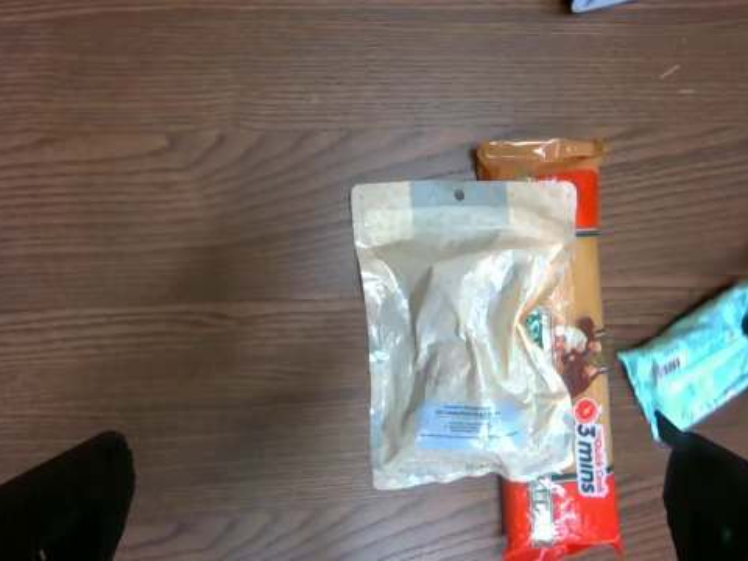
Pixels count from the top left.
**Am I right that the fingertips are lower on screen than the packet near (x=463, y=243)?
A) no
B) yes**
B

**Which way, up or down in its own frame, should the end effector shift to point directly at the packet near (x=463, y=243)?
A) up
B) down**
B

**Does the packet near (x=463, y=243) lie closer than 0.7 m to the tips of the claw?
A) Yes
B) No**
A

